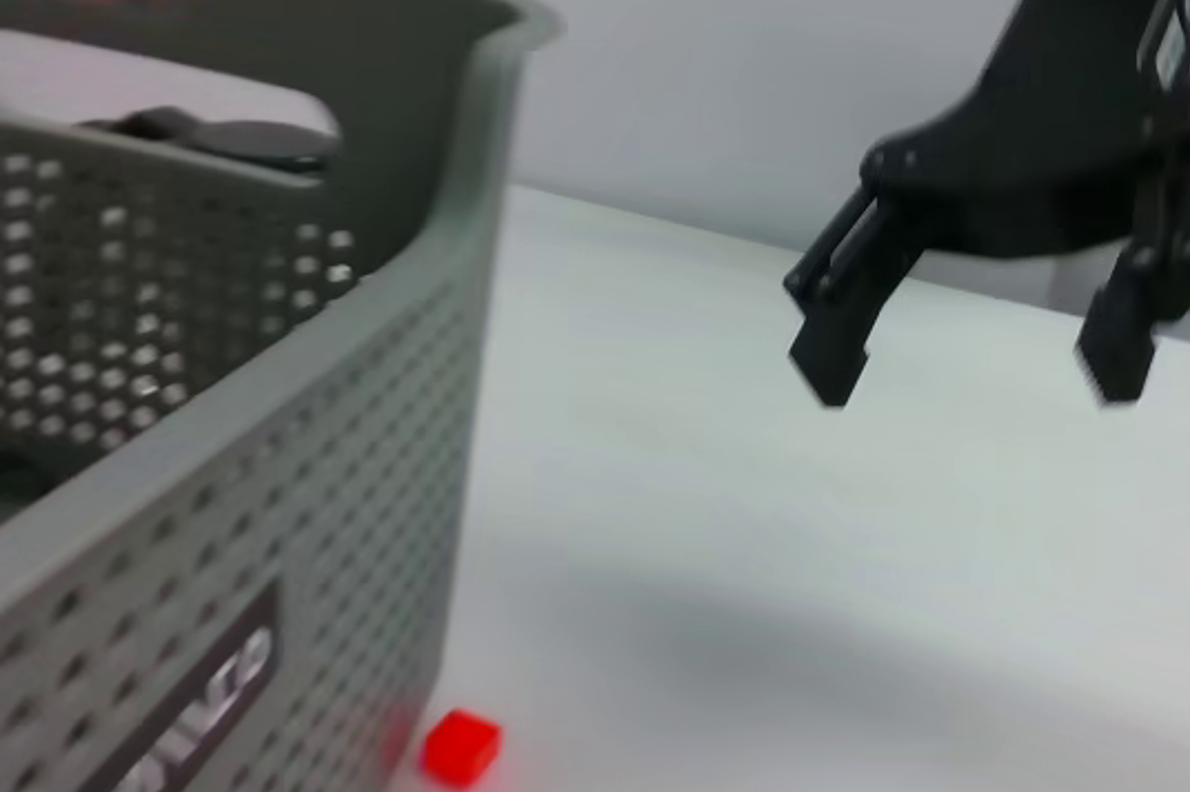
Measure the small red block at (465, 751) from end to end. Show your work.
True size ≈ 1.8 cm
Edge pixels: (430, 734), (489, 764)
Size in pixels = √((489 − 430)² + (764 − 734)²) = 66 px
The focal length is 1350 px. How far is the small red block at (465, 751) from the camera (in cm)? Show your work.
Distance = focal length × true size / size in pixels = 1350 × 1.8 / 66 = 36.8 cm
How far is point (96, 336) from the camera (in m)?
0.41
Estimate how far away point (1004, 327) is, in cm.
74.7
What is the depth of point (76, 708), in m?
0.18
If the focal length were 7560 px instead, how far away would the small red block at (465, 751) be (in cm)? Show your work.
Distance = focal length × true size / size in pixels = 7560 × 1.8 / 66 = 206.2 cm
